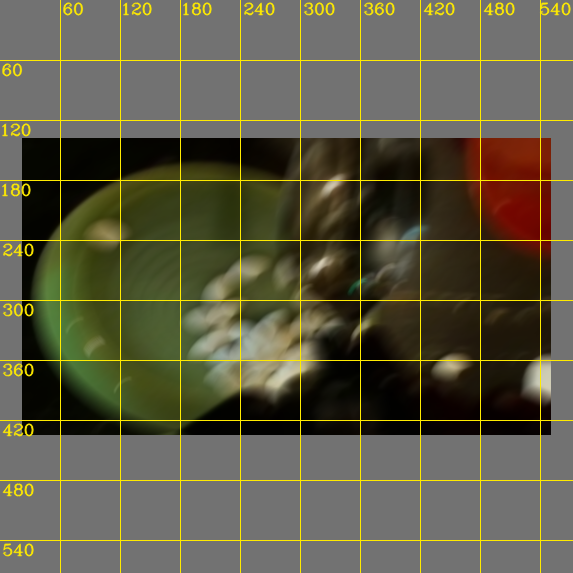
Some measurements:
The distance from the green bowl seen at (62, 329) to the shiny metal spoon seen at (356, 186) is 21.5 cm.
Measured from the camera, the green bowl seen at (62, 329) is 29.5 cm away.
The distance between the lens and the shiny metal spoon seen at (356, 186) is 14.8 cm.
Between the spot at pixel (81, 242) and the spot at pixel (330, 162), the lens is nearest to the spot at pixel (330, 162).
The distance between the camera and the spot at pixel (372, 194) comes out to 14.9 cm.
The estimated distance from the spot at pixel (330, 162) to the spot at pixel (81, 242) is 17.2 cm.
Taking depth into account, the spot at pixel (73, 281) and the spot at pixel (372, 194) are 19.6 cm apart.
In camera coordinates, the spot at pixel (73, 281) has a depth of 28.3 cm.
